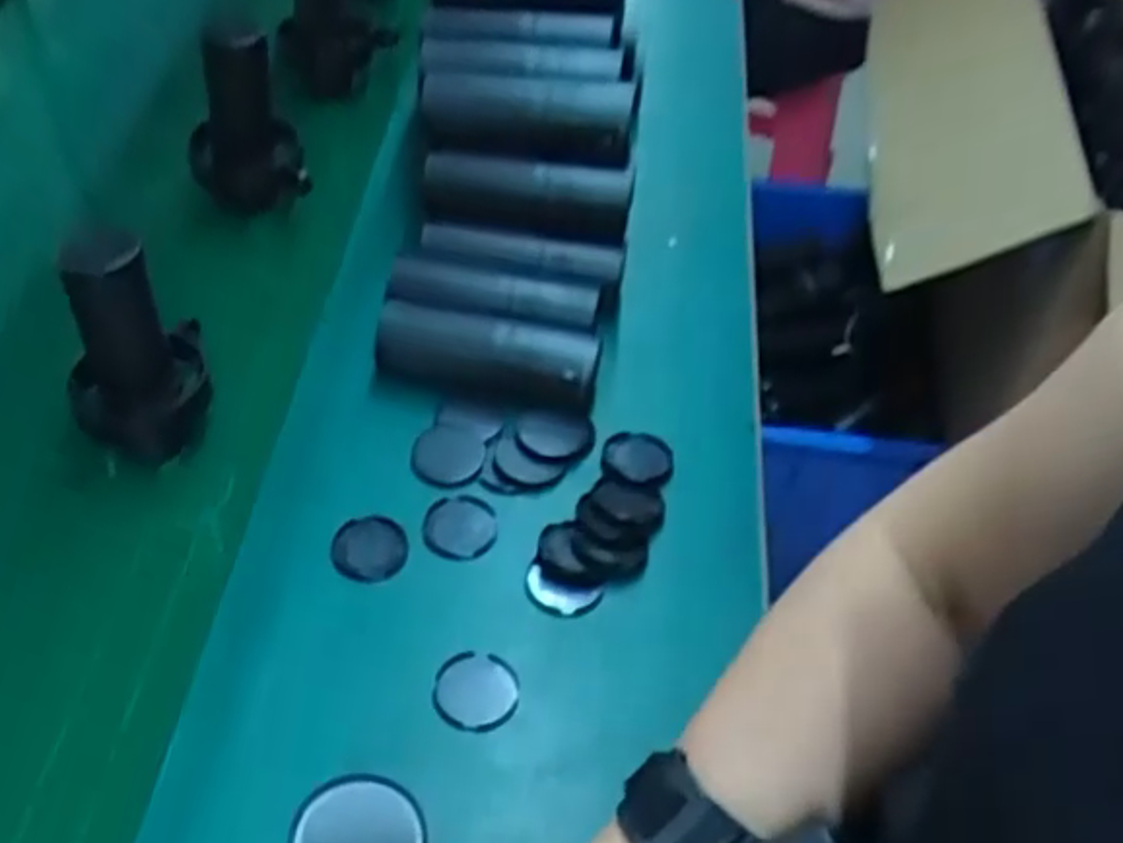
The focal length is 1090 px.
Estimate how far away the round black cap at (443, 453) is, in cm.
76.0
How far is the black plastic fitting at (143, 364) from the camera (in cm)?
75.5
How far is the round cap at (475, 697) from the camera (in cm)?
64.4
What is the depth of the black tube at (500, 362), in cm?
79.2
